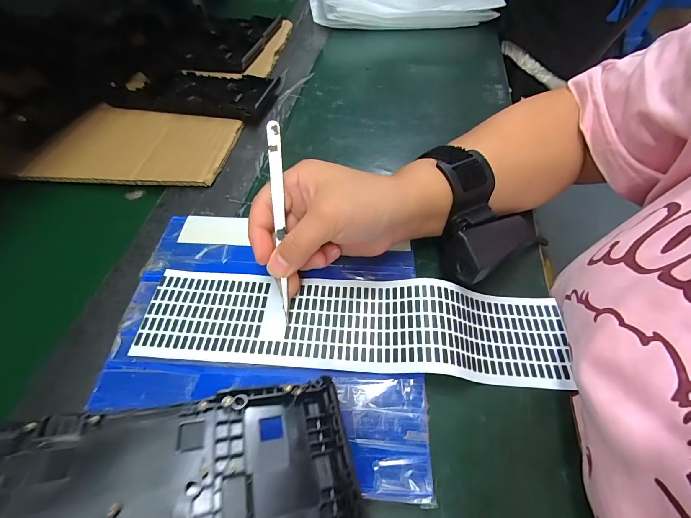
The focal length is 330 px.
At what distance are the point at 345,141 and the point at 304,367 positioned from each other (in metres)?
0.250

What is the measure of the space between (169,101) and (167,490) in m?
0.399

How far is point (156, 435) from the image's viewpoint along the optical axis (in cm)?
13.0

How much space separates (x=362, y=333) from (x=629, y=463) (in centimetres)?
14.0

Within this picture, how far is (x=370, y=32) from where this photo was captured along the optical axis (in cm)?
51.9

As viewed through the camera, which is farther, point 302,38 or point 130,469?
point 302,38

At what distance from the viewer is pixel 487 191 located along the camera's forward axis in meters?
0.233

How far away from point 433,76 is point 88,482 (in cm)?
50.3

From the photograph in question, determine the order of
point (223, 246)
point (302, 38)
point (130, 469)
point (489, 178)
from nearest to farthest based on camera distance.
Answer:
point (130, 469), point (489, 178), point (223, 246), point (302, 38)

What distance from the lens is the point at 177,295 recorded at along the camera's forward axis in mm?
235

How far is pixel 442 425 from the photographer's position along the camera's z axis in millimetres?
199

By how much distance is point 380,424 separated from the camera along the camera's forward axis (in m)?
0.191

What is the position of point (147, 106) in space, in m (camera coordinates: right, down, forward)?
(-0.232, -0.179, 0.383)

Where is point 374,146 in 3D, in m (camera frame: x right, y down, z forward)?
(0.031, -0.121, 0.351)

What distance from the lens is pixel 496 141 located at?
0.248 metres

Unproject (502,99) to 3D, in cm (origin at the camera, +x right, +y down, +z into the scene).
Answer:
(19.7, -20.0, 40.9)

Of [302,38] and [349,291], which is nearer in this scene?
[349,291]

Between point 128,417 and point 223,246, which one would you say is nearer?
point 128,417

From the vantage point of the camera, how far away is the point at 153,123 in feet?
1.227

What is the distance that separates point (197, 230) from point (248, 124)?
15.8 cm

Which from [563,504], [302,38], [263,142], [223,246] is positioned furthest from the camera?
[302,38]

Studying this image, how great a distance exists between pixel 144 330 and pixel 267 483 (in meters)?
0.147

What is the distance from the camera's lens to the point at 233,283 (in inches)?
9.47
